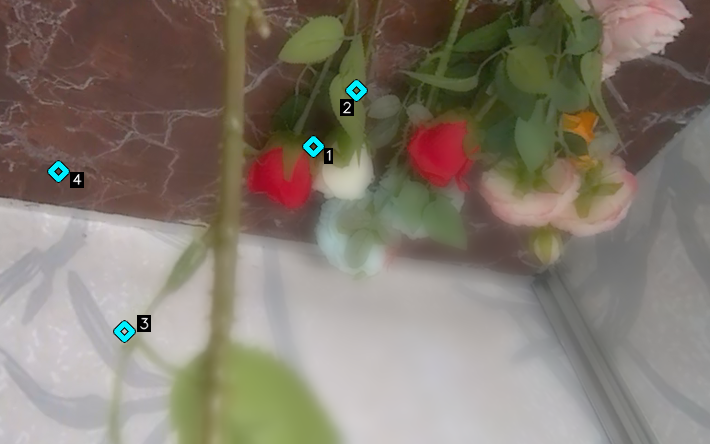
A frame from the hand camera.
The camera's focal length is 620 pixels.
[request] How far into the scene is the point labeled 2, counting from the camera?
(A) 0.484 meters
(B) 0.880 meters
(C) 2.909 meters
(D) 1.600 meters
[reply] A
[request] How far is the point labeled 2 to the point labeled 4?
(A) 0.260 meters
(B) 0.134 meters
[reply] A
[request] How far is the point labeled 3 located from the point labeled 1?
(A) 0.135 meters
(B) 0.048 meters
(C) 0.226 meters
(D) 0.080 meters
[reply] C
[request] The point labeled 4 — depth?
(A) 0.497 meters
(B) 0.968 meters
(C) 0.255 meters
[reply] A
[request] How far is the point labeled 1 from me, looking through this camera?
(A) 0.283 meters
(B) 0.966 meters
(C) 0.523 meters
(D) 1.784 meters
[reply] C
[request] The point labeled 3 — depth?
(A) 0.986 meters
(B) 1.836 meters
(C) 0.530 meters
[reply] C
